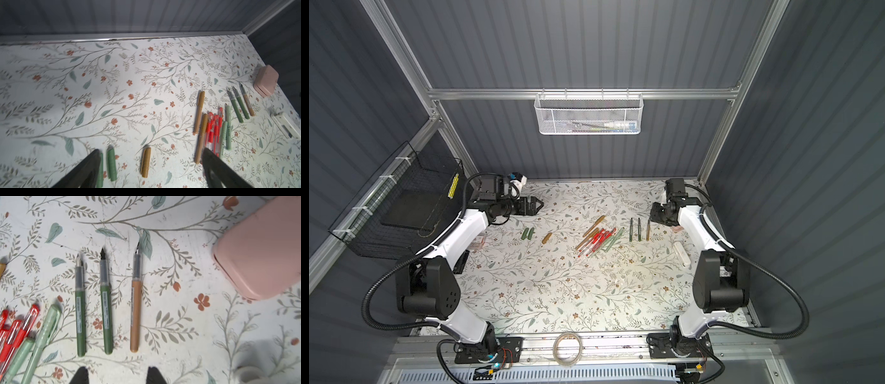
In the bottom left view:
**What is the direct line distance between the surface at <114, 219> and the surface at <62, 361>?
A) 0.388 m B) 0.194 m C) 0.777 m**
B) 0.194 m

**Quick one: depth of the surface at <115, 279>?
A) 0.481 m B) 0.048 m C) 0.224 m D) 0.104 m**
C) 0.224 m

**Depth estimate for the surface at <234, 210>, please.
A) 0.421 m B) 0.207 m**
B) 0.207 m

**From this vantage point, how far off is the surface at <51, 211>?
A) 0.226 m B) 0.137 m C) 0.372 m**
A) 0.226 m

**What's the range from the camera to the surface at <69, 353>?
A) 0.730 m B) 0.236 m C) 1.283 m D) 0.415 m**
B) 0.236 m

**Check whether the distance from the camera to the surface at <114, 219> exceeds 0.1 m.
A) Yes B) No**
A) Yes

**In this picture, how far from the camera is the surface at <62, 361>?
A) 0.238 m B) 0.488 m**
A) 0.238 m

**camera to the surface at <167, 238> distance pls
A) 0.215 m B) 1.801 m C) 0.886 m D) 0.436 m**
A) 0.215 m

